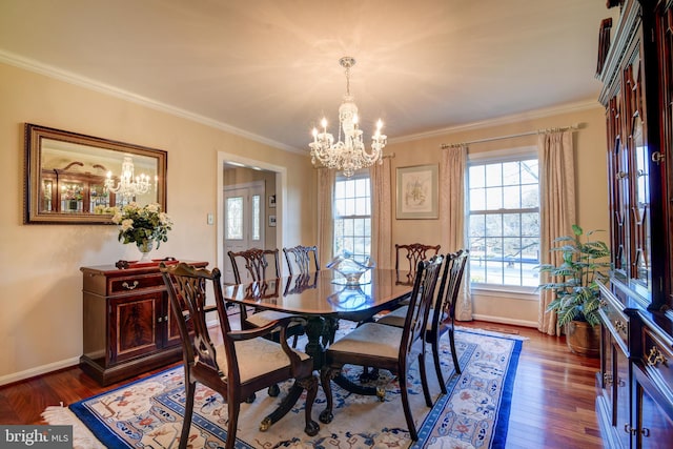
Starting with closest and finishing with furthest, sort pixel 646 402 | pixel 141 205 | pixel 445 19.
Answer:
pixel 646 402
pixel 445 19
pixel 141 205

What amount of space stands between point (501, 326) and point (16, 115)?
16.8 feet

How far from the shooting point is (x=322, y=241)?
211 inches

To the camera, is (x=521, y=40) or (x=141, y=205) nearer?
(x=521, y=40)

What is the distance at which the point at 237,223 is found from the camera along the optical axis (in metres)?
6.44

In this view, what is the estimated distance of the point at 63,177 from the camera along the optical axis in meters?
2.76

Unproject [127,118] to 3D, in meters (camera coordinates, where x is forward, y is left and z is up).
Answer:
(3.18, 2.06, 1.05)

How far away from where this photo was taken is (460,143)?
13.8 feet

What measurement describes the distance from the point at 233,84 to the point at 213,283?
7.33 ft

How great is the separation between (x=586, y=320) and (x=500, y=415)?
5.36 feet

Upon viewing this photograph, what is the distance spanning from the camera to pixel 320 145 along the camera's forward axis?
2.72 metres

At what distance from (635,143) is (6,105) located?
4.04 m

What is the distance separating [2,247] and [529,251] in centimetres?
507

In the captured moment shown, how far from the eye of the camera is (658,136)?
122 cm

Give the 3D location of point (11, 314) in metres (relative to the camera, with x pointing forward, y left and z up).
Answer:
(2.49, 2.51, -0.70)

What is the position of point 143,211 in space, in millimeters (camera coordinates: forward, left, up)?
(2873, 1719, 112)

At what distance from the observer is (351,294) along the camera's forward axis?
2.21 metres

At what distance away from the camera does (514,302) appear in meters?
3.91

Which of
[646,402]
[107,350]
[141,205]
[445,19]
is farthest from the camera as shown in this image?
[141,205]

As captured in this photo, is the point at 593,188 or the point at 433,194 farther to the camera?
the point at 433,194

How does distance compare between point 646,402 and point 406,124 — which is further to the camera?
point 406,124

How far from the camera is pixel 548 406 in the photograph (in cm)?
212

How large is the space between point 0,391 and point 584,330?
4740 mm
